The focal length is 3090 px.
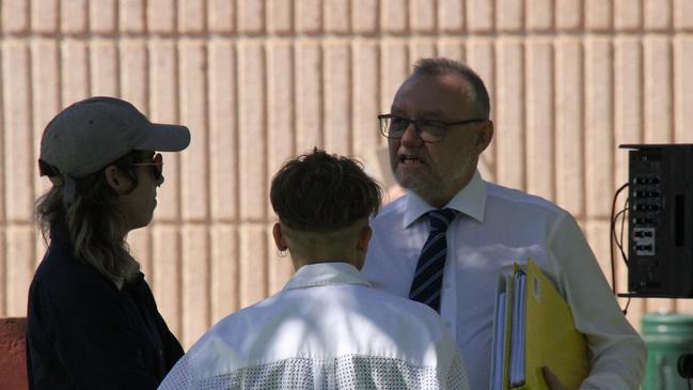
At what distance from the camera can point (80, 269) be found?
23.0 feet

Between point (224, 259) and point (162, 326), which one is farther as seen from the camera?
point (224, 259)

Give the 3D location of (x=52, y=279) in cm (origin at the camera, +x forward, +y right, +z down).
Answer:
(693, -66, 19)

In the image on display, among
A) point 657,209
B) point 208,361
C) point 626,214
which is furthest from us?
point 626,214

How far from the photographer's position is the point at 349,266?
609 cm

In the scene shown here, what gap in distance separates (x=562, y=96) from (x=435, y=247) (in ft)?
24.6

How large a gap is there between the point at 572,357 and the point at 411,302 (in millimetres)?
1828

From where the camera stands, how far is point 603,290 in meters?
7.87

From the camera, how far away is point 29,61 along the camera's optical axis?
52.0 feet

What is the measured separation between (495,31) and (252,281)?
1.78 meters

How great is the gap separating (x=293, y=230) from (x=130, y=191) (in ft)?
4.31

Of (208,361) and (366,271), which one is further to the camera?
(366,271)

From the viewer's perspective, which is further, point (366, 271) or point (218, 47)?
point (218, 47)

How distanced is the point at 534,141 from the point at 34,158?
8.46 feet

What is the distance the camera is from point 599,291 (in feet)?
25.8

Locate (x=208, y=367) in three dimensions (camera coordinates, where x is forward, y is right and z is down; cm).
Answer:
(591, -26, 33)

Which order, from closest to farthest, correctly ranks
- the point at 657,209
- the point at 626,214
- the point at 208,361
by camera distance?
the point at 208,361 → the point at 657,209 → the point at 626,214

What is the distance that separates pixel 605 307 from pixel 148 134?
1286 mm

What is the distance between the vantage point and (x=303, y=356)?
5879mm

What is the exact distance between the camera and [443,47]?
51.0 feet

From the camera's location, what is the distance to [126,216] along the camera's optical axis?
7355 millimetres

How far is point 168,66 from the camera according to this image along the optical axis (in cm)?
1573

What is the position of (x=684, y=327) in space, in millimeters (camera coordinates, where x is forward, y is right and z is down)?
(11172, 1225, 479)
